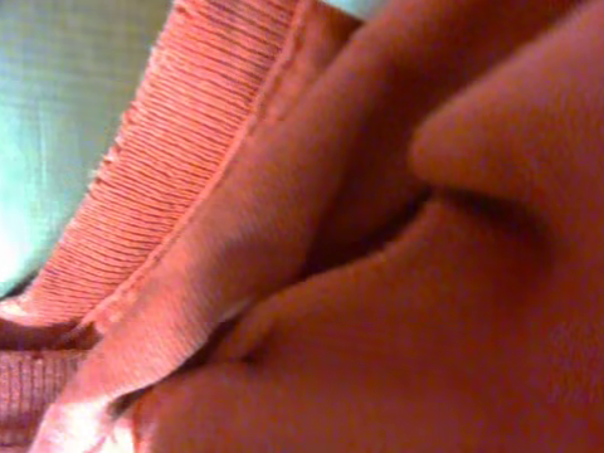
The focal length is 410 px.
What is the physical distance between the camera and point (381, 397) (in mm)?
58

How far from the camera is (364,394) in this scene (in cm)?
5.9

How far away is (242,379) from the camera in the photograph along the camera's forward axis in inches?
2.55

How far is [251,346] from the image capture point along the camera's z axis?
0.068 m
